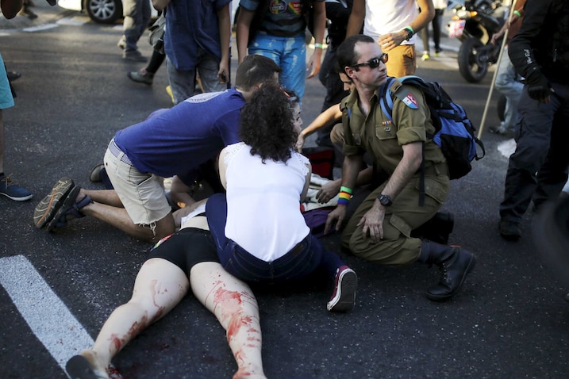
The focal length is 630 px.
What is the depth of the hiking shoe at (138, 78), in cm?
704.3
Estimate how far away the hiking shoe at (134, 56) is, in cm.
821.9
